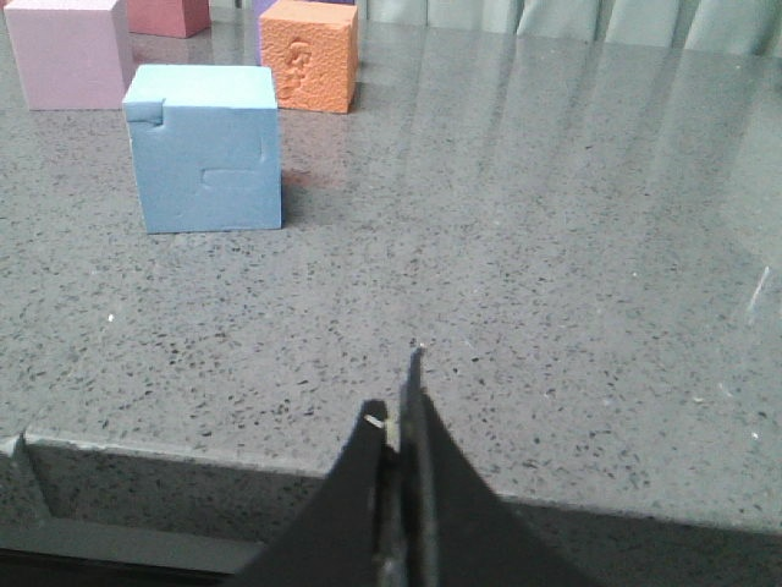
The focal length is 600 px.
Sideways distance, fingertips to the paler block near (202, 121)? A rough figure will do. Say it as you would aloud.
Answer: eight centimetres to the left
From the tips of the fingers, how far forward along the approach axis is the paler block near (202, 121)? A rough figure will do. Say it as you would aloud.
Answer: sixteen centimetres
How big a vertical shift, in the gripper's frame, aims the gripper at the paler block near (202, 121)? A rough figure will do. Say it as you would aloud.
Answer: four centimetres up
